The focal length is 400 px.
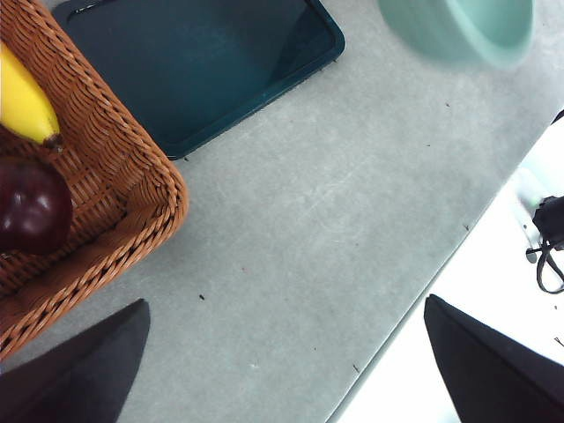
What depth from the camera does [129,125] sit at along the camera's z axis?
285mm

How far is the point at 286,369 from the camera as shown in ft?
1.15

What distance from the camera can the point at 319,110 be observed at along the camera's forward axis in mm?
434

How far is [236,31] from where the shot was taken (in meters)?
0.41

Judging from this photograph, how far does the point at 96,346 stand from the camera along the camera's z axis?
0.09 metres

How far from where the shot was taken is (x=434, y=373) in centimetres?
40.7

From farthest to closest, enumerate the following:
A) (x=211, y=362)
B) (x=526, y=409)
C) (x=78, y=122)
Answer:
(x=211, y=362)
(x=78, y=122)
(x=526, y=409)

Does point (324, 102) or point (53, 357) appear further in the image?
point (324, 102)

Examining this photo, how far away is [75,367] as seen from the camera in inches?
3.40

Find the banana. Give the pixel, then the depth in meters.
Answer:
[22, 100], 0.273 meters

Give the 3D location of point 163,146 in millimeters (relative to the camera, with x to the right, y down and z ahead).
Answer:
(-109, -57, 350)

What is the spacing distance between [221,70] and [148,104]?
8.2 centimetres

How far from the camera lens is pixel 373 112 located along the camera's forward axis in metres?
0.46

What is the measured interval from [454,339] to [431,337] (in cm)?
1.5

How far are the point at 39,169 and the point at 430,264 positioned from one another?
375 mm

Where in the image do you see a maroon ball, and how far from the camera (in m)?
(31, 207), 0.243 m

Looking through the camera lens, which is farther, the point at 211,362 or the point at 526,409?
the point at 211,362

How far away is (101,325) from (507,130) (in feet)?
1.92

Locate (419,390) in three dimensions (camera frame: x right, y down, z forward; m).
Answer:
(0.128, 0.176, 0.396)
